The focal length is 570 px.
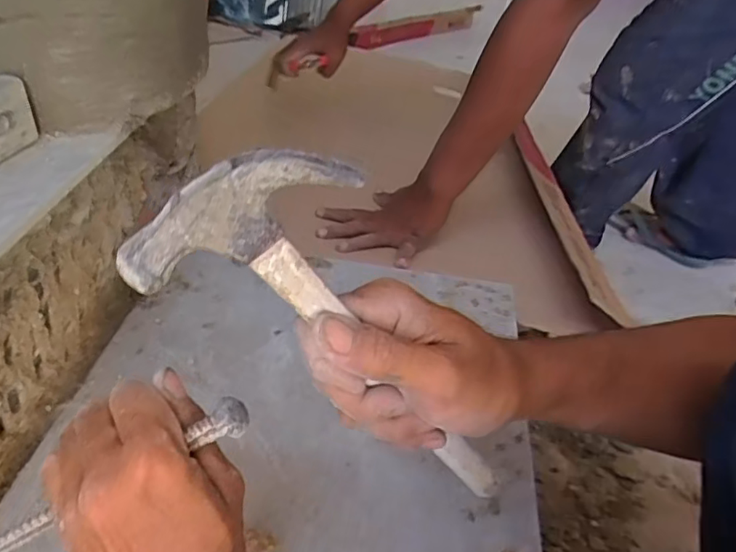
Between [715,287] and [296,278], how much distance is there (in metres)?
1.276

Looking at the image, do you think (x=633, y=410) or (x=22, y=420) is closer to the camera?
(x=633, y=410)

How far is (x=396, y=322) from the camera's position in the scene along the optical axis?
287 mm

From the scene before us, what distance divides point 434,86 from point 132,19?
3.250 ft

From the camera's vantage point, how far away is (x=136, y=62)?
43.5 cm

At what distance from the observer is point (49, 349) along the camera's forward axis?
1.395 feet

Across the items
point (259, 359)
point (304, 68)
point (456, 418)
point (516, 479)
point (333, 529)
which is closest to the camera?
point (456, 418)

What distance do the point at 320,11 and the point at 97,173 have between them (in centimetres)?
230.7

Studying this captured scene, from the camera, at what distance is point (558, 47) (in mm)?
659

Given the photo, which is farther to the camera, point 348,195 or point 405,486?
point 348,195

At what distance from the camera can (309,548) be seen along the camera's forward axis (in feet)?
1.215

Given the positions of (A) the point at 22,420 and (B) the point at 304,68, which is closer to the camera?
(A) the point at 22,420

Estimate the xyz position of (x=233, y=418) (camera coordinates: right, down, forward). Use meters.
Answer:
(-0.061, 0.065, 0.254)

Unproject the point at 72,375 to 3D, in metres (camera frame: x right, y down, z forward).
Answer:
(-0.250, 0.085, 0.455)

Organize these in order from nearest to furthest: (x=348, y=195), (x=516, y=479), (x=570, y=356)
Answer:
1. (x=570, y=356)
2. (x=516, y=479)
3. (x=348, y=195)

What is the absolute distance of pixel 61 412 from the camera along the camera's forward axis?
1.415 ft

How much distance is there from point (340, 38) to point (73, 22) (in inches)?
24.84

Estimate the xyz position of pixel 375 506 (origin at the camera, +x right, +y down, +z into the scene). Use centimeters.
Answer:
(0.4, 16.2, 40.1)

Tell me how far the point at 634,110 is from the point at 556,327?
491 mm

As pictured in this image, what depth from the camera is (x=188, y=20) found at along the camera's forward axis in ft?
1.650

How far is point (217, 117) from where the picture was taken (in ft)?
4.493

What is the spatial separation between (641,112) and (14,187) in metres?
0.910

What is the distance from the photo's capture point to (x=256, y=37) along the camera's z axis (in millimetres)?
2492
